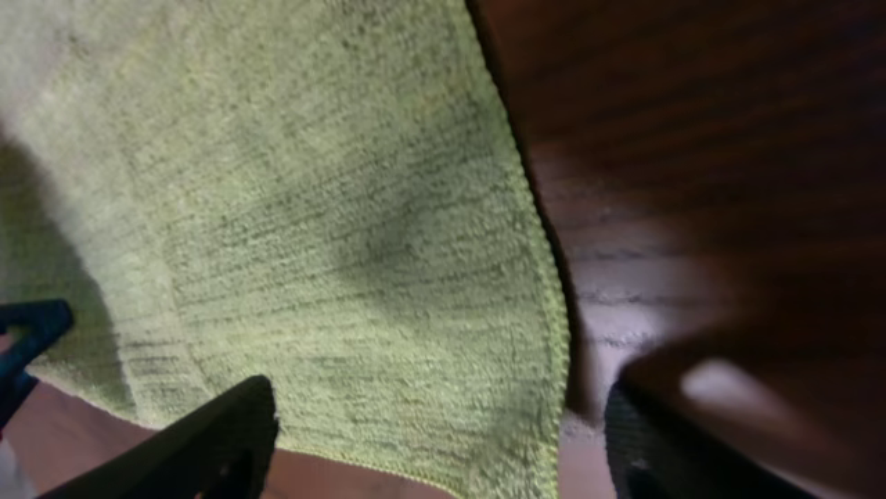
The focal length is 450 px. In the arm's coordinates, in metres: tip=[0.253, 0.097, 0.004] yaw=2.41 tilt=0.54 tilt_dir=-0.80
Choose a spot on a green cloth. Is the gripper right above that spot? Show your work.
Green cloth: at (269, 208)
Where the gripper would land: (478, 364)
Offset right in the image ≈ -0.069 m
Offset up in the image ≈ 0.028 m
Image right, in the arm's axes = (cos(yaw), sin(yaw)) = (cos(2.41), sin(2.41)) = (-0.744, 0.668)
Image up, in the arm's axes = (-sin(yaw), cos(yaw)) = (-0.668, -0.744)
Move = offset right * image right + offset up * image up = -0.069 * (-0.744, 0.668) + 0.028 * (-0.668, -0.744) = (0.033, -0.067) m
New position = tip + move = (0.253, 0.097) + (0.033, -0.067) = (0.286, 0.030) m
Distance to move = sqrt(0.033^2 + (-0.067)^2) = 0.075 m
Lined up (within 0.02 m)? 0.075 >= 0.02, so no
